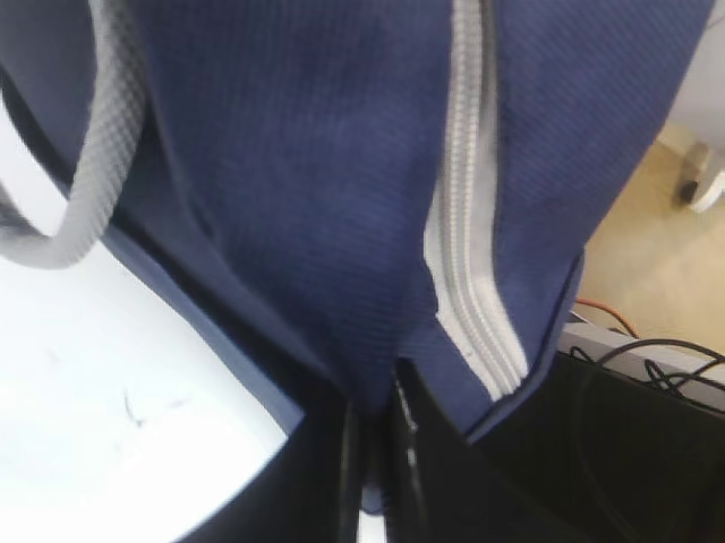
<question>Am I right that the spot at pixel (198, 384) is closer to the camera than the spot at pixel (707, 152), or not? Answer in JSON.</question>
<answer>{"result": true}</answer>
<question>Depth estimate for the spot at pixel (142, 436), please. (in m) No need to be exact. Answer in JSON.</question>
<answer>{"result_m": 0.3}</answer>
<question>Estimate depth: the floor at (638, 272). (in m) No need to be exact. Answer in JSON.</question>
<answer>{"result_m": 1.2}</answer>
